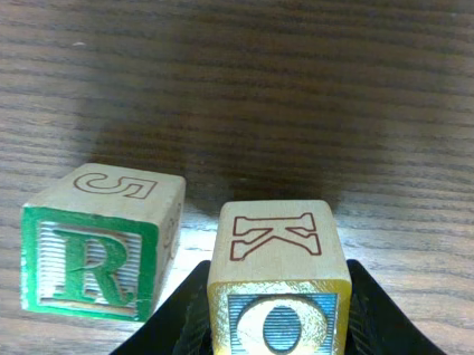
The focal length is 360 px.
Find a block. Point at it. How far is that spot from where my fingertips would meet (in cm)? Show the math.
Where the fingertips would meet: pixel (268, 282), depth ~ 9.5 cm
Block: pixel (102, 220), depth ~ 8.0 cm
Ahead = object depth - fingertip depth = 8.0 - 9.5 = -1.5 cm
Right of the fingertips ~ -3.7 cm
Down from the fingertips ~ -1.9 cm
Distance = sqrt(ahead**2 + right**2 + down**2) = sqrt((-1.5)**2 + (-3.7)**2 + (-1.9)**2) = 4.4 cm
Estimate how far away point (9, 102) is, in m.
0.10
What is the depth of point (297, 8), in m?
0.10
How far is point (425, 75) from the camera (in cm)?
10.3
